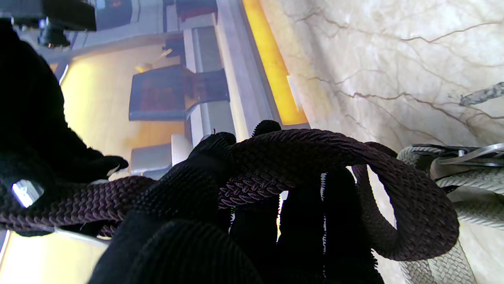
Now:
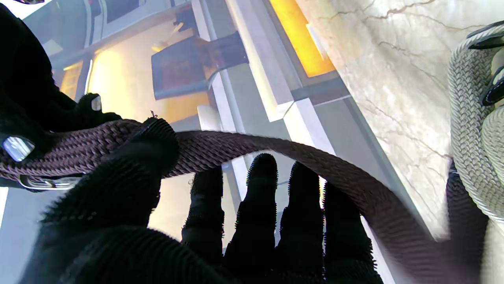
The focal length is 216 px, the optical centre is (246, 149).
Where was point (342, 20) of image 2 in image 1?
[318, 84]
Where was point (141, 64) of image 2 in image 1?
[121, 81]
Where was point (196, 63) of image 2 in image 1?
[178, 91]
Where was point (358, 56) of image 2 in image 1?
[328, 118]
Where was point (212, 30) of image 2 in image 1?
[199, 62]
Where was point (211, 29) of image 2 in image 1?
[198, 61]
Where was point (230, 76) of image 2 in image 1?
[210, 110]
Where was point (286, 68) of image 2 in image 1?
[263, 112]
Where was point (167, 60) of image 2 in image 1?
[149, 82]
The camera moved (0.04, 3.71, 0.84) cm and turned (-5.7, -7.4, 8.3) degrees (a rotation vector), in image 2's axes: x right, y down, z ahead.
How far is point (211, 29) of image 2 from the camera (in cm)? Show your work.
In image 1: (198, 61)
Lens distortion: small
With the camera's turn undone = (198, 61) rotated by (5.7, 7.4, -8.3) degrees = (211, 44)
Disparity in y = 44 − 29 = 15 px
Pixels from centre = 44 − 149 = -105 px
Depth = (focal length × move down − pixels from centre × move ahead) ÷ disparity = (216 × 3.71 − (-105) × 0.84) ÷ 15 = (801.36 − (-88.2)) ÷ 15 = 889.56 ÷ 15 = 59.3 cm
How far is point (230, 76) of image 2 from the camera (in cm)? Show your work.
In image 1: (210, 110)
Lens distortion: small
With the camera's turn undone = (210, 110) rotated by (5.7, 7.4, -8.3) degrees = (231, 92)
Disparity in y = 92 − 76 = 16 px
Pixels from centre = 92 − 149 = -57 px
Depth = (focal length × move down − pixels from centre × move ahead) ÷ disparity = (216 × 3.71 − (-57) × 0.84) ÷ 16 = (801.36 − (-47.88)) ÷ 16 = 849.24 ÷ 16 = 53.1 cm
